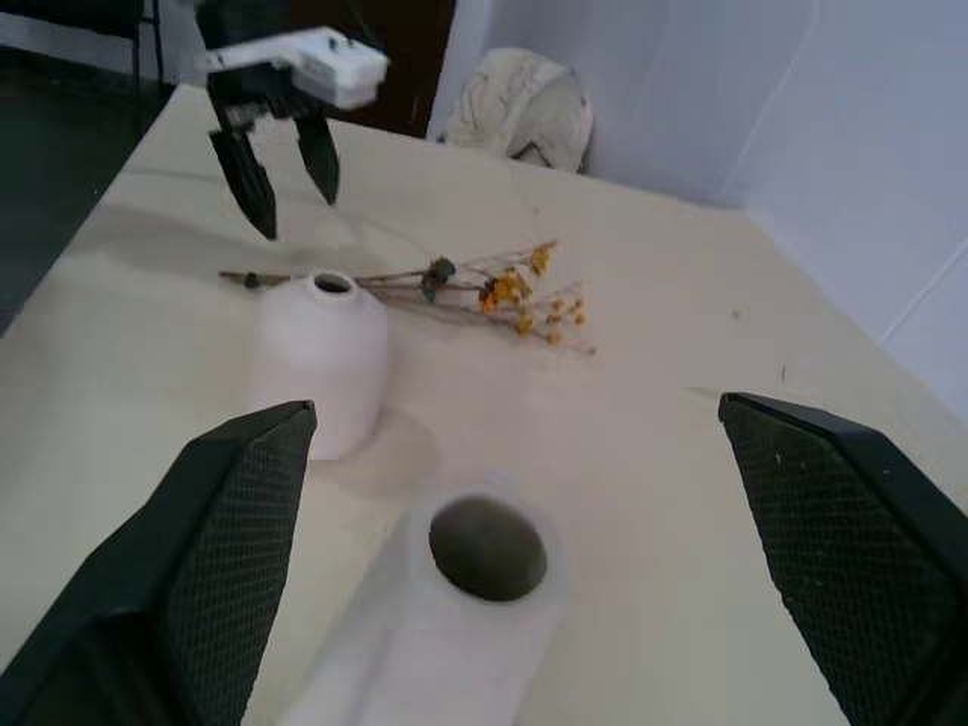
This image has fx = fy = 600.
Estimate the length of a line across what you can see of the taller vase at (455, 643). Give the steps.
True size: about 5.3 cm
Edge pixels: (359, 587), (527, 686)
Size in pixels = sqrt((527 - 359)^2 + (686 - 587)^2) = 195 px
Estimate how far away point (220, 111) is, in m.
0.34
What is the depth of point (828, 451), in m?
0.08
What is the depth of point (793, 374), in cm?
56.5
